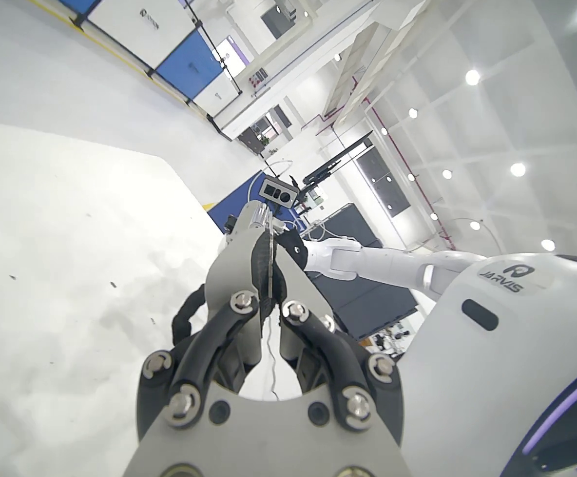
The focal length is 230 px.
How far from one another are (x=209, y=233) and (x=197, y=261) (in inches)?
7.21

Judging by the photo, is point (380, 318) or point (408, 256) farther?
point (380, 318)

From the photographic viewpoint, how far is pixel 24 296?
214 mm

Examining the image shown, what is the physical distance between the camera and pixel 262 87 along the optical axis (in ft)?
16.322

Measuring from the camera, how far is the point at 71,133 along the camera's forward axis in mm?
1317

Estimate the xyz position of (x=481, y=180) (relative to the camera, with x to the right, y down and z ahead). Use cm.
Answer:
(388.0, -116.9, 482.6)

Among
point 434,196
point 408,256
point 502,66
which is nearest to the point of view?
point 408,256

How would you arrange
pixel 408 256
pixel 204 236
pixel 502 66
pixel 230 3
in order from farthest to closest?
pixel 230 3
pixel 502 66
pixel 204 236
pixel 408 256

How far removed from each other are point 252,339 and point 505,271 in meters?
0.408

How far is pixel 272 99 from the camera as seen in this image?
5.235 meters

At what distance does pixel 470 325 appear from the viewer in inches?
13.30

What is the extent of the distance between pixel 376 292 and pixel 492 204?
10.180 ft

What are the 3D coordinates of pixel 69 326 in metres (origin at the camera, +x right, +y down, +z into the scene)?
(-0.255, 0.103, 0.239)

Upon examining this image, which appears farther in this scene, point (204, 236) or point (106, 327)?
point (204, 236)

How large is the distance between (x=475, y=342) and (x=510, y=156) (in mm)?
5292

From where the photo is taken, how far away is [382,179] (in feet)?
22.178

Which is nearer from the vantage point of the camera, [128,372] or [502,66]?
[128,372]

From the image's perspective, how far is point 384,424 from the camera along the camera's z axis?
57mm

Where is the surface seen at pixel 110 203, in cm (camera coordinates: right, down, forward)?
(-34.7, -7.0, 42.6)

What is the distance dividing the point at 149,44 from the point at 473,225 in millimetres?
7271

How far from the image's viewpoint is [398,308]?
4.303 m

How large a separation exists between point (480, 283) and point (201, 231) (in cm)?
65.9

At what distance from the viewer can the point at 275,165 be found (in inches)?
276.18
